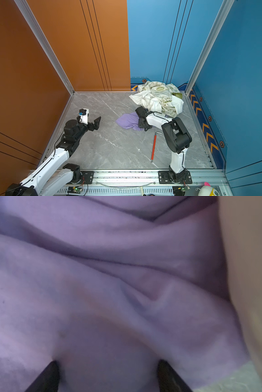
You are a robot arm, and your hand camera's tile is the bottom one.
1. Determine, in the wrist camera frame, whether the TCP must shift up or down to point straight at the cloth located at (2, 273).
up
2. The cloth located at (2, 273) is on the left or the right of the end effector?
left
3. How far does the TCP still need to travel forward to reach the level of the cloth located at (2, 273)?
1.2 cm
